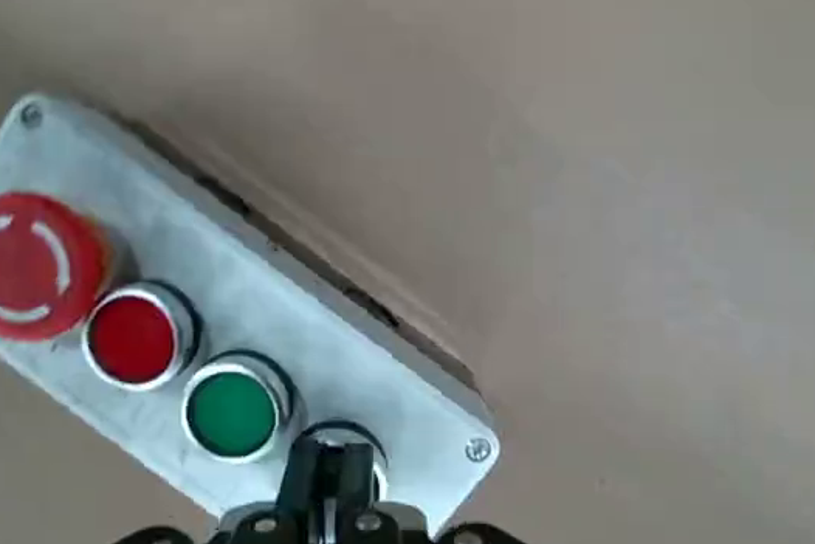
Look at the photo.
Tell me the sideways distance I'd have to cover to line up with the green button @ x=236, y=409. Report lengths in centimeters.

2.6 cm to the left

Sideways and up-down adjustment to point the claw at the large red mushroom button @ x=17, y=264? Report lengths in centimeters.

7.8 cm to the left; 5.4 cm up

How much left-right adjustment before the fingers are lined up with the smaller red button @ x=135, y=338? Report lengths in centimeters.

5.2 cm to the left

